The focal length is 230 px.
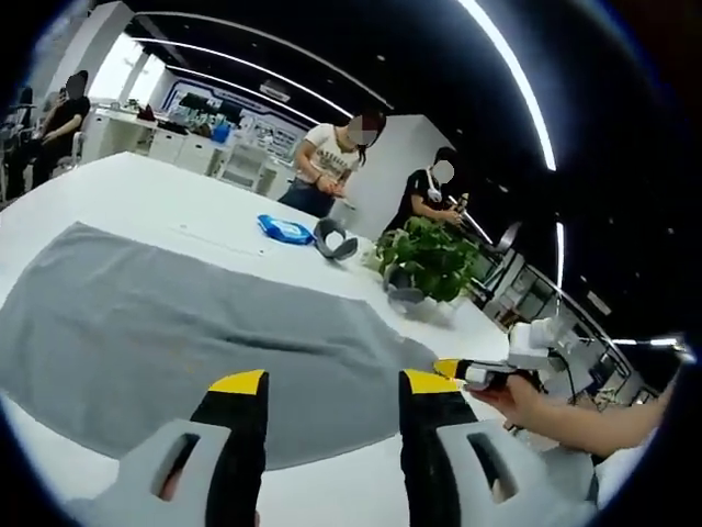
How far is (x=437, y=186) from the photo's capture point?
1.64 m

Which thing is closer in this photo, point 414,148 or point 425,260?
point 425,260

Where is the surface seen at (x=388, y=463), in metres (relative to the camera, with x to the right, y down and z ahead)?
(0.057, 0.241, 0.205)

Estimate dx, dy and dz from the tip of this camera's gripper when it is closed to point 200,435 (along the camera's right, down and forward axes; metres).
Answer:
(-0.043, 0.003, -0.076)

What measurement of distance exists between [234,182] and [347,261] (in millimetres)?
2206

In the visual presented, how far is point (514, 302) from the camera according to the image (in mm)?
4927

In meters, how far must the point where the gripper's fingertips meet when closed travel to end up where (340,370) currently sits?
0.23

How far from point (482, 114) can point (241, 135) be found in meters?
3.38

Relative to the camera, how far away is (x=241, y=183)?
7.908 ft

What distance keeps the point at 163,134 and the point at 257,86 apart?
4.05m

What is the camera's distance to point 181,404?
153 mm

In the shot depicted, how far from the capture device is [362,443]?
0.726ft

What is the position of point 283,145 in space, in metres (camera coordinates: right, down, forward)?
(-1.500, -3.119, 5.237)

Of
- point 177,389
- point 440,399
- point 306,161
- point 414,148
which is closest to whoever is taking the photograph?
point 440,399

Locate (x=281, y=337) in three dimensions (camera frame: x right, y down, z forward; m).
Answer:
(-0.089, 0.103, 0.323)

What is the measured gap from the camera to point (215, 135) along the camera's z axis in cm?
262.4

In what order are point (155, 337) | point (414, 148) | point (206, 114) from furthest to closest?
1. point (206, 114)
2. point (414, 148)
3. point (155, 337)

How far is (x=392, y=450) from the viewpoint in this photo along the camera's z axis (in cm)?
22.6

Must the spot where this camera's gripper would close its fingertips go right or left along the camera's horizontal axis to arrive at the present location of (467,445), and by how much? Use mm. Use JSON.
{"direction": "right", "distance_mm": 40}

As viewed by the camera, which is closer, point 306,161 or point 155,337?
point 155,337

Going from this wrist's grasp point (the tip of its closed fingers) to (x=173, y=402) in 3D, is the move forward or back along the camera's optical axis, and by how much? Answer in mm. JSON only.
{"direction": "forward", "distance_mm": 25}

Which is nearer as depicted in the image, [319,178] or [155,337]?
[155,337]

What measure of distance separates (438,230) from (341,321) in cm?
47.4

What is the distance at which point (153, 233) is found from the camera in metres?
0.34

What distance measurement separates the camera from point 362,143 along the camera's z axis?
1.25m

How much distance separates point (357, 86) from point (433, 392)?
15.479ft

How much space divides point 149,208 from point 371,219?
3.04m
